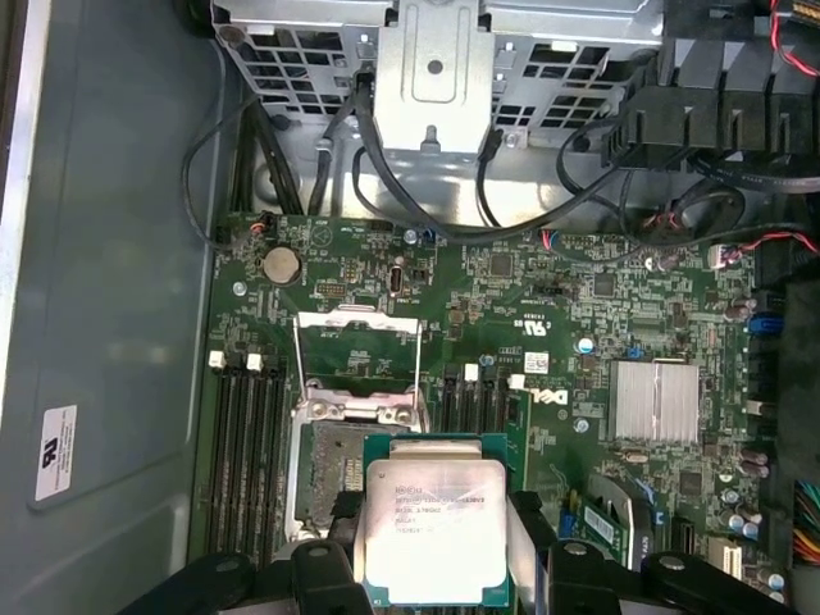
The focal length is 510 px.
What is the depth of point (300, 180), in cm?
30.8
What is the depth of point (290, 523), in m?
0.275
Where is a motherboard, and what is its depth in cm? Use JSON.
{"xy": [607, 370], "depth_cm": 28.0}
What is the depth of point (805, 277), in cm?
24.8
